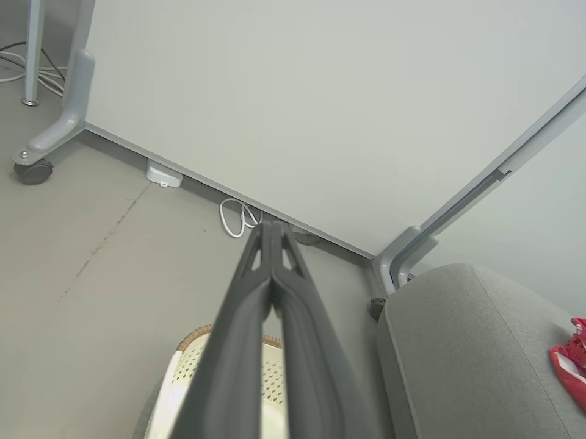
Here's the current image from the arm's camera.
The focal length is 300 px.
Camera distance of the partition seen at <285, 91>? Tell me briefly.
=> From the viewpoint of this photo, the partition seen at <285, 91> is 0.652 m away.
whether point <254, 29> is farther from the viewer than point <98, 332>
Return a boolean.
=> true
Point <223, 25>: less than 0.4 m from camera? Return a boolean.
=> false
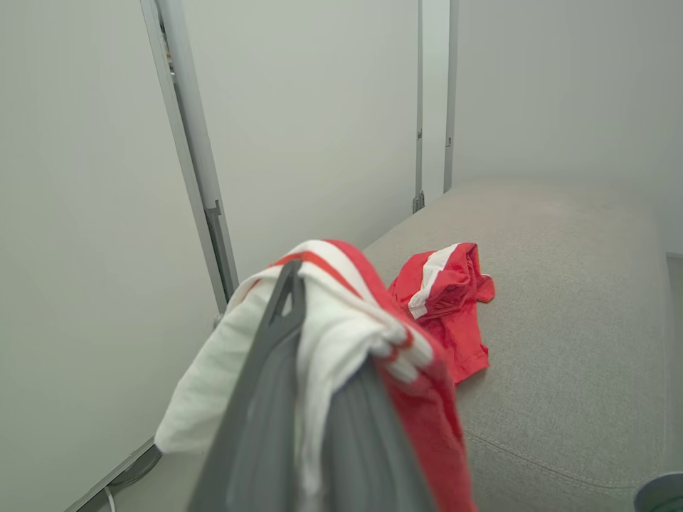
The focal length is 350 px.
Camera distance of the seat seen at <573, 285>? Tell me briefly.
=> From the viewpoint of this photo, the seat seen at <573, 285> is 0.572 m away.
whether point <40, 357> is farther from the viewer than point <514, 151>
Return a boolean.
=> false
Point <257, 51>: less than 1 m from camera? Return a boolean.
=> true
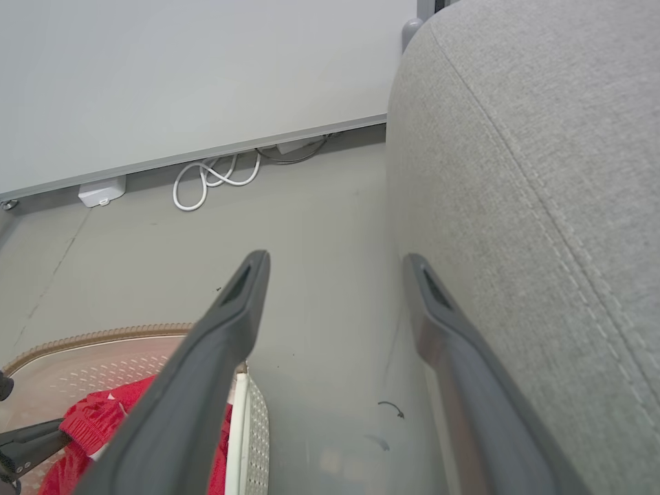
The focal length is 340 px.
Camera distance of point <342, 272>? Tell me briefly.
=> From the viewpoint of this photo, point <342, 272> is 0.541 m away.
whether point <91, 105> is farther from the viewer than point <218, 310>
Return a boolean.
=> true
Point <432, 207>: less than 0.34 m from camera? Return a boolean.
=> true
